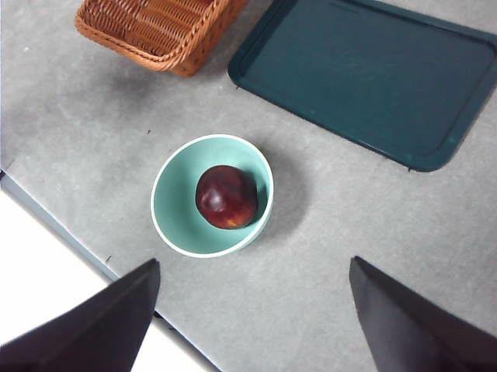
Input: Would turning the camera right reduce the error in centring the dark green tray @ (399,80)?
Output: yes
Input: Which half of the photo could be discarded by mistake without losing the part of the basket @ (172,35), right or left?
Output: right
